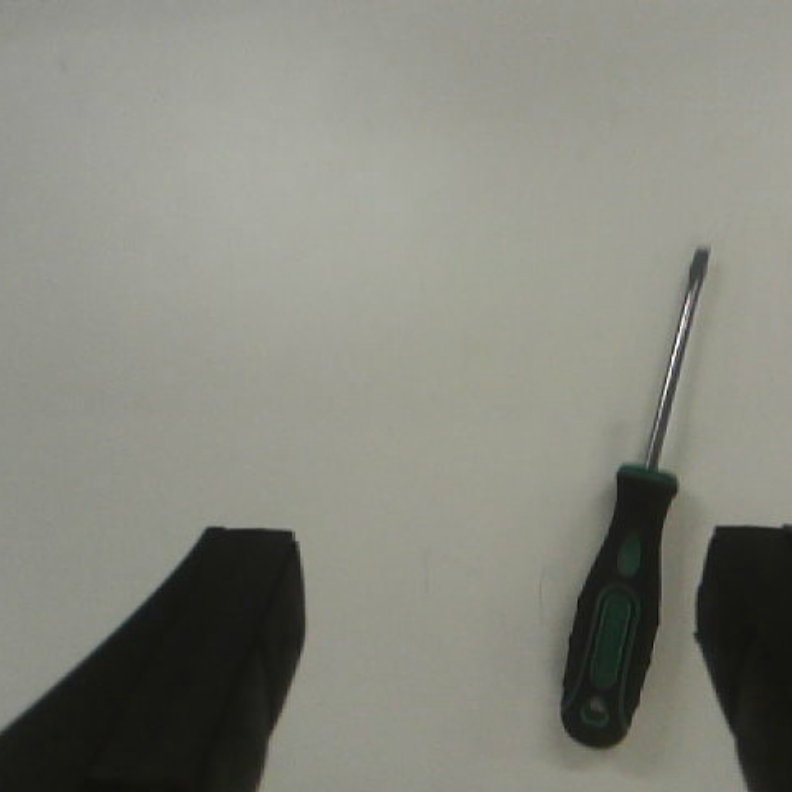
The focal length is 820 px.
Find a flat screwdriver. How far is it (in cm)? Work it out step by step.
Pixel: (642, 497)
Endpoints: (588, 745), (699, 247)
Span in the image = √((699 - 588)² + (745 - 247)²) = 510 px
Actual span ≈ 21.0 cm
Distance = focal length · actual span / span in the image = 820 · 21.0 / 510 = 33.8 cm
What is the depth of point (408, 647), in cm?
35.3
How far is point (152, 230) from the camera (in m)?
0.431
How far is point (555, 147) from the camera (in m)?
0.395
